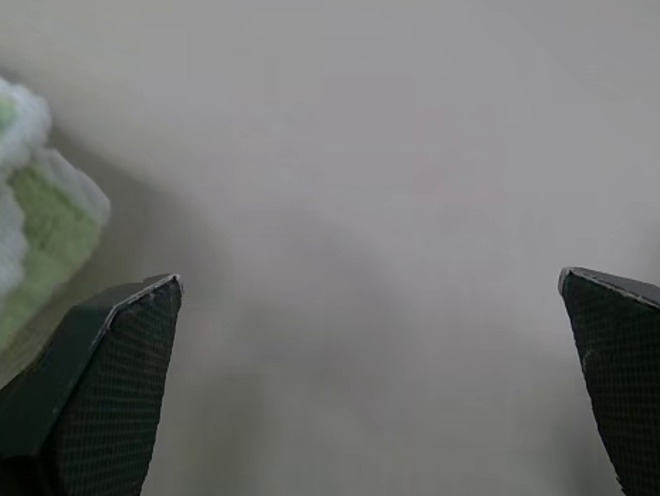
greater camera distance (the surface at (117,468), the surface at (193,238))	surface at (193,238)
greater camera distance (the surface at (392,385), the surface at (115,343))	surface at (392,385)
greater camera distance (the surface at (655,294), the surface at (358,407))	surface at (358,407)
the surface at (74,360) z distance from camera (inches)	2.6
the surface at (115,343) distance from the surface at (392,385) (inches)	3.5
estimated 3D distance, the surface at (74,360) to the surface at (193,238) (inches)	3.9
